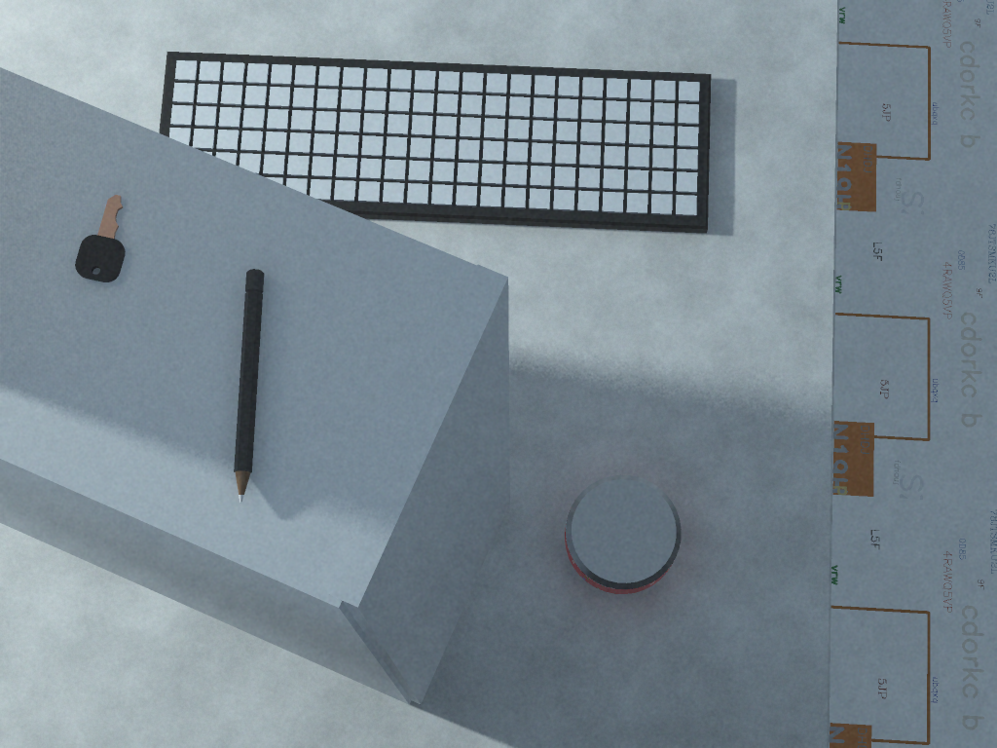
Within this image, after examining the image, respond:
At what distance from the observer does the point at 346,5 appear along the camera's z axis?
150.0cm

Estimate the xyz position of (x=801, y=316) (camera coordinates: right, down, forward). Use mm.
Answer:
(235, -45, 1432)

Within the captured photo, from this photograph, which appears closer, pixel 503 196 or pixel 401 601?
pixel 401 601

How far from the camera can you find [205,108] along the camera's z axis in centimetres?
146.0

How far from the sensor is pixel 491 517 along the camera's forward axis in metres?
1.289

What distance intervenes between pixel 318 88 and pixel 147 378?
2.205 ft

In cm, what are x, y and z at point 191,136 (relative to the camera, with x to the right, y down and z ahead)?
(-24.2, -18.7, 145.8)

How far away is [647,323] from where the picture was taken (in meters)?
1.431

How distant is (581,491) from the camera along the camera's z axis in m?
1.399

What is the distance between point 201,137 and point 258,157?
0.159 ft

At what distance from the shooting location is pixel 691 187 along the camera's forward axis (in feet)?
4.727

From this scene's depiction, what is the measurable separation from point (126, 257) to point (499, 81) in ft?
2.174

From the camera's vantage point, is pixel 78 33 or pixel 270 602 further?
pixel 78 33

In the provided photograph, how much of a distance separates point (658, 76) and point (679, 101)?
0.027m

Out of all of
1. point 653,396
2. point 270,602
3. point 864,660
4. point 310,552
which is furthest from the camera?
point 864,660

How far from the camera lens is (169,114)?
1.462m

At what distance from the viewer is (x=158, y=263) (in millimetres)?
848
